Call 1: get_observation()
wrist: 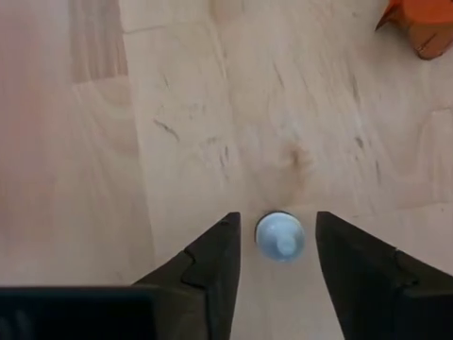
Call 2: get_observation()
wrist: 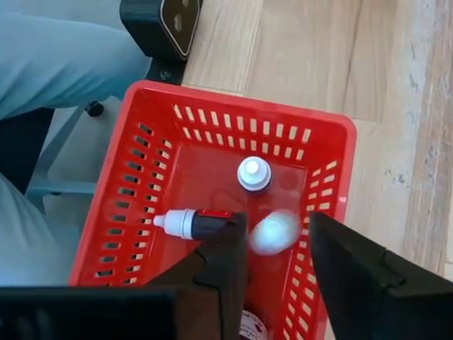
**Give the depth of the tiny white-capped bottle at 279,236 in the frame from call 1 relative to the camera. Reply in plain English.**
Approximately 3.9 in.

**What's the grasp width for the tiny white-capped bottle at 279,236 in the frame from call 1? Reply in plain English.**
I'd say 0.6 in.

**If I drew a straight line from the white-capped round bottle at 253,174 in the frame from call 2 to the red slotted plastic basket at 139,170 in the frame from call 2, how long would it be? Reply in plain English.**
Around 2.5 in.

